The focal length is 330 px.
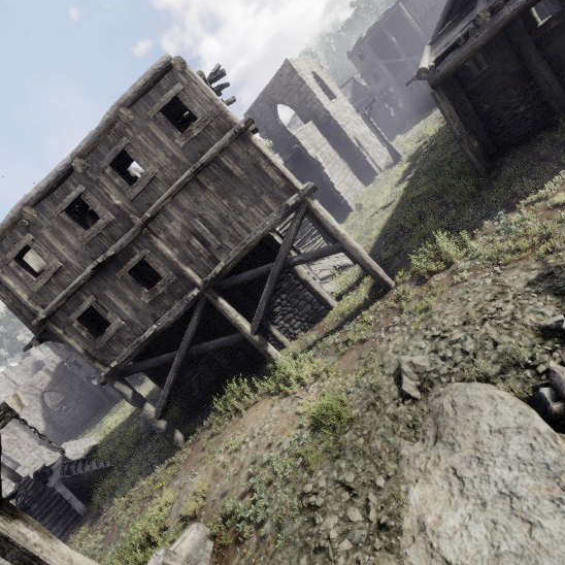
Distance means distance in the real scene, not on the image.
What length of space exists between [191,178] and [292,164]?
18.2 metres

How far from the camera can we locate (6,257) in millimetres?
11060

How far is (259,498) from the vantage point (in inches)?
278

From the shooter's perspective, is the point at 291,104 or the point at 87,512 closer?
the point at 87,512

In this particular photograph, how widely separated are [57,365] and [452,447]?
143 ft

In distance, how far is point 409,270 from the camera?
11270 mm

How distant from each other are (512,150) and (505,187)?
3.05 meters

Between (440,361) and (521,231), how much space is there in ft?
13.8

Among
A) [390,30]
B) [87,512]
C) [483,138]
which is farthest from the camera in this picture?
[390,30]

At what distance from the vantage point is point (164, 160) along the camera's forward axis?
34.5ft

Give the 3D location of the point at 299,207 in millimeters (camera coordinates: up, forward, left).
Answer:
(2529, 10910, -586)

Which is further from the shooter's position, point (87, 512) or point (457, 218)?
point (87, 512)

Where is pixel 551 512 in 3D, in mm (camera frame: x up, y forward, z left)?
(-2718, 3898, -3188)

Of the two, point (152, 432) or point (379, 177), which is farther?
point (379, 177)

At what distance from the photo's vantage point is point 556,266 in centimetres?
672

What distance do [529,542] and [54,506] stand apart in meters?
18.8

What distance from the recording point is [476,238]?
9.77 m

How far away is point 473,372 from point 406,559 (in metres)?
3.30

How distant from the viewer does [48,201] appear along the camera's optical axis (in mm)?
10818

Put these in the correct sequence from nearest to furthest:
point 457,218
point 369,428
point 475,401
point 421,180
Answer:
point 475,401
point 369,428
point 457,218
point 421,180

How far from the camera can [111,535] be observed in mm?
11334

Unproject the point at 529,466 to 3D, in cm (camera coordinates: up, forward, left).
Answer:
(-246, 441, -333)

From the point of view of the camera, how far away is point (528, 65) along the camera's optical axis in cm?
1107
